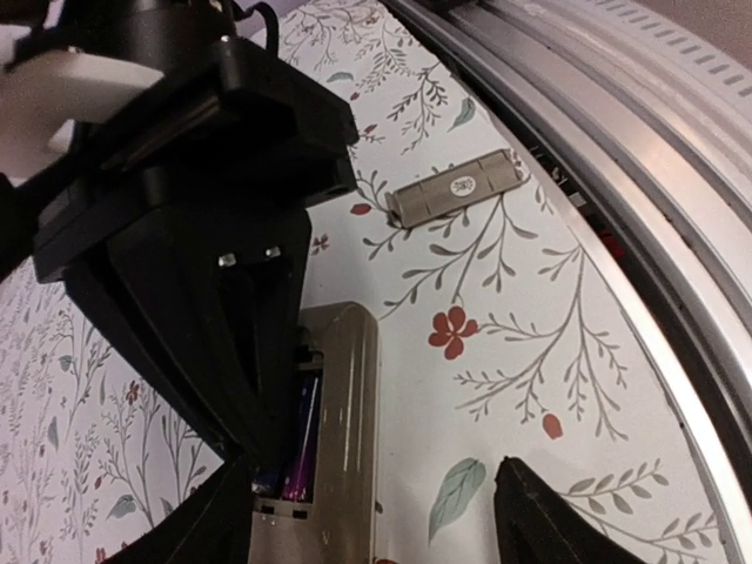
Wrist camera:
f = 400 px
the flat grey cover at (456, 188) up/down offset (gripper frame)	49 mm up
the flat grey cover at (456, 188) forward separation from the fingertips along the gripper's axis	107 mm
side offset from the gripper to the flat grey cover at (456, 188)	36 mm right
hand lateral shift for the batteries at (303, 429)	23 mm left
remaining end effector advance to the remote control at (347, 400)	35 mm
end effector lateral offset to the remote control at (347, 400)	9 mm left
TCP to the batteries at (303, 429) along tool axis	27 mm
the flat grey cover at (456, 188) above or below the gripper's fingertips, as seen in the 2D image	above
